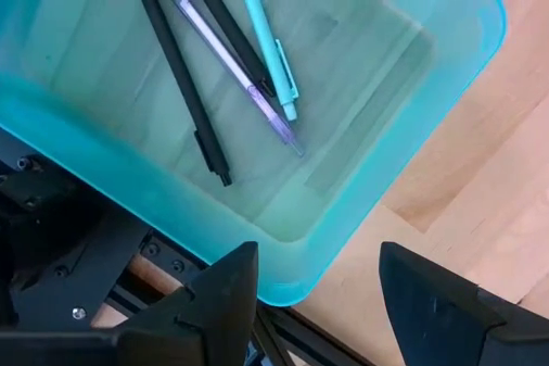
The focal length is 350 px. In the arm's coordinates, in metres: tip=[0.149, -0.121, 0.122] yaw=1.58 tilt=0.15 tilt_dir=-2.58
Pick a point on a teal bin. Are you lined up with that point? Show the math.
Teal bin: at (55, 66)
Spot straight below the gripper: (324, 181)
Offset right in the picture ~ -0.185 m
Offset up in the picture ~ 0.079 m
Picture right, in the arm's axes = (cos(yaw), sin(yaw)) = (cos(1.58), sin(1.58)) = (-0.009, 1.000)
Picture up, in the arm's axes = (-sin(yaw), cos(yaw)) = (-1.000, -0.009)
Move = offset right * picture right + offset up * picture up = -0.185 * (-0.009, 1.000) + 0.079 * (-1.000, -0.009) = (-0.077, -0.186) m
New position = tip + move = (0.149, -0.121) + (-0.077, -0.186) = (0.072, -0.307) m
Length of the move = sqrt((-0.077)**2 + (-0.186)**2) = 0.201 m
Lined up (within 0.02 m)? 0.201 >= 0.02, so no
